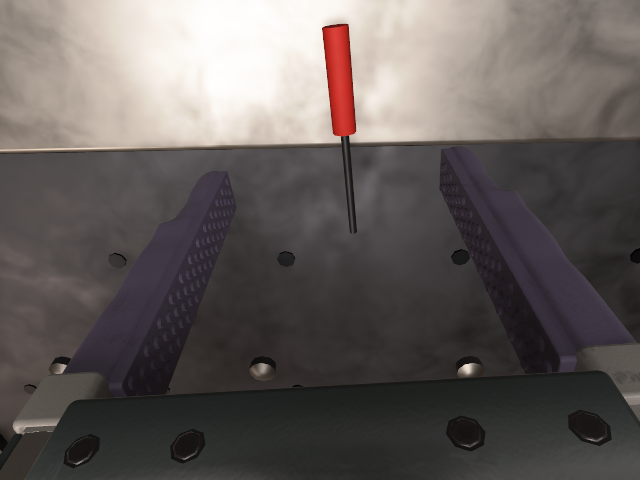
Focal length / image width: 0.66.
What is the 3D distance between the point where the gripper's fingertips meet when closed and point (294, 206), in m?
0.359

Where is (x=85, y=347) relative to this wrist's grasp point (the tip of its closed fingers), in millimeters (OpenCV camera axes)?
(-55, 47, -76)

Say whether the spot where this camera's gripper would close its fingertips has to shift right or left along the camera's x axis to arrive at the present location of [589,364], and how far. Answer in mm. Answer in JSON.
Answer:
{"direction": "right", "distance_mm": 40}

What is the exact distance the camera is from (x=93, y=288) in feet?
1.977

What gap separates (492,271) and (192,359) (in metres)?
0.645

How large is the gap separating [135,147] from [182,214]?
0.330 meters

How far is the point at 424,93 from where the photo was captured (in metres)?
0.388

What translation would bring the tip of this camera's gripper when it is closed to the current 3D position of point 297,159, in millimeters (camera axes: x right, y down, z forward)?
(-31, -69, 323)

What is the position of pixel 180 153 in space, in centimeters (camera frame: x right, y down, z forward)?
(-16.0, -9.9, 49.0)

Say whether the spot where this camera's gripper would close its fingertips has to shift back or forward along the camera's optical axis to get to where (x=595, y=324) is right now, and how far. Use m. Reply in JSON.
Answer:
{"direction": "back", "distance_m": 0.087}

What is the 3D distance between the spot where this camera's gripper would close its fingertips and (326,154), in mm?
328

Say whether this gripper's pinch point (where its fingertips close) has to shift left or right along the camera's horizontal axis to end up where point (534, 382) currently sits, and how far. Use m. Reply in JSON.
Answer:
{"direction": "right", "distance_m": 0.025}

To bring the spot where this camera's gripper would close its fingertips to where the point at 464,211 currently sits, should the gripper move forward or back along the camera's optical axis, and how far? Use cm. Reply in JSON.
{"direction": "back", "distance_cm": 3.7}

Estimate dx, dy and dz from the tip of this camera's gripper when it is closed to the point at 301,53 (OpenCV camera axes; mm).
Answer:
(-22, -139, 206)

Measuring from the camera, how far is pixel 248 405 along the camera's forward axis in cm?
6.2

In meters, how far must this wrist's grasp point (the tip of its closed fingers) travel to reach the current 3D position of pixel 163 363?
0.095

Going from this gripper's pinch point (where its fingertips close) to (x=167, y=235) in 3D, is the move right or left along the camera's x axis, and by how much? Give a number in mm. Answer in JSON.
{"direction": "left", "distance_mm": 51}

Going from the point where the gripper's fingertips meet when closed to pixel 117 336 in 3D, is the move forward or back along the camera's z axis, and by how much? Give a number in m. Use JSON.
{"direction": "back", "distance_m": 0.074}

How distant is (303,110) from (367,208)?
0.165 meters

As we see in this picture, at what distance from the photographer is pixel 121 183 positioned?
51.2 centimetres
